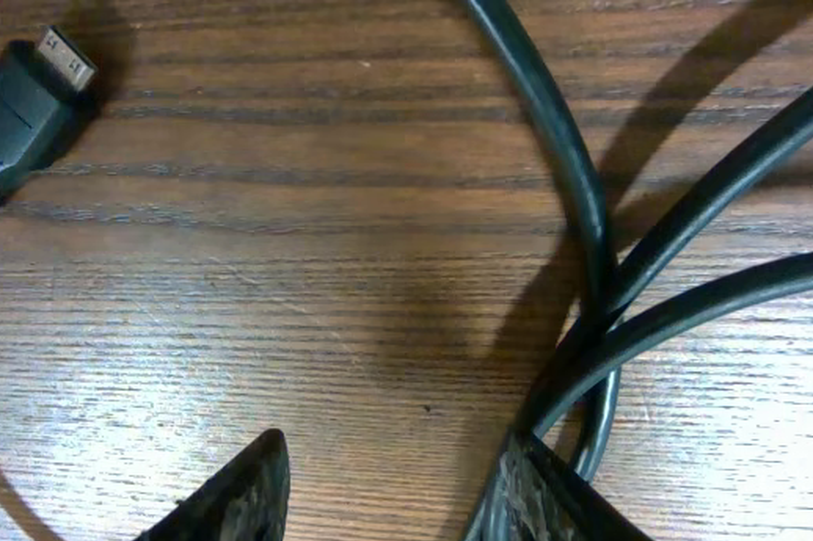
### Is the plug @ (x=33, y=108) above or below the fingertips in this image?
above

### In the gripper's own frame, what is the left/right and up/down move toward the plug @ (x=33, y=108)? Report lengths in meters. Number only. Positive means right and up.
[-0.069, 0.061]

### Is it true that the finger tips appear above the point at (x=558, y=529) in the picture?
yes

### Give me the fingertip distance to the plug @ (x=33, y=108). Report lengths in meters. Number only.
0.096

